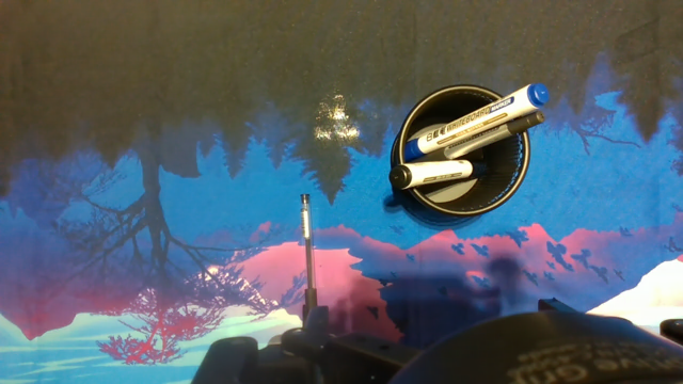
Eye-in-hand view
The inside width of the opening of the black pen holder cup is 0.084 m.
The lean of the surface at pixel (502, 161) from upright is 1 degree.
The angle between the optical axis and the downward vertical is 1 degree.
